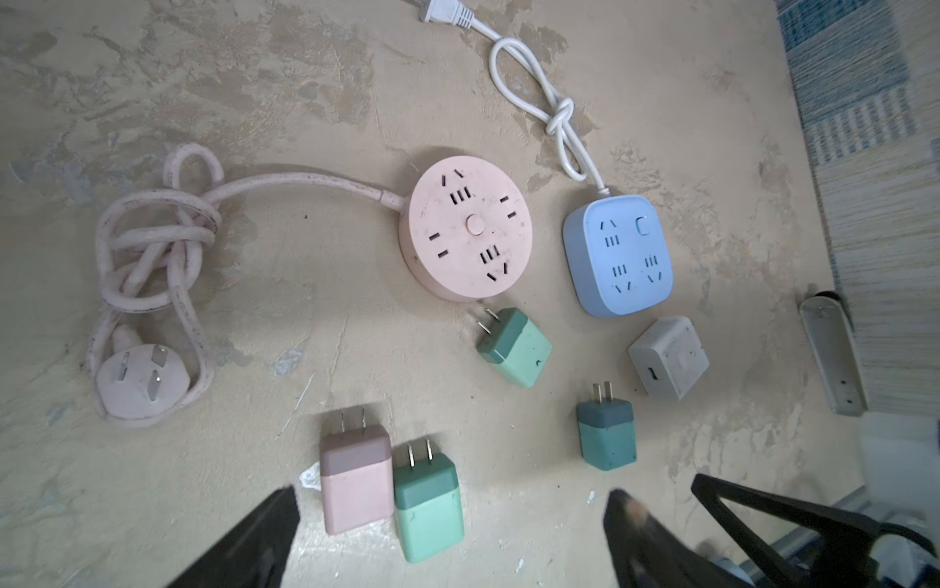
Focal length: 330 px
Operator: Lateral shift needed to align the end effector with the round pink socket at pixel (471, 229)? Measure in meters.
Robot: Right by 0.017 meters
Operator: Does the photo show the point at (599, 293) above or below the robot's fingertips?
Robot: Above
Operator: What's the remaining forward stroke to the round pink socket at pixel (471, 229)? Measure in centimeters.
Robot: 16.7 centimeters
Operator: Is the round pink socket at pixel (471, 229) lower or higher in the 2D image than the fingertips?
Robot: Higher
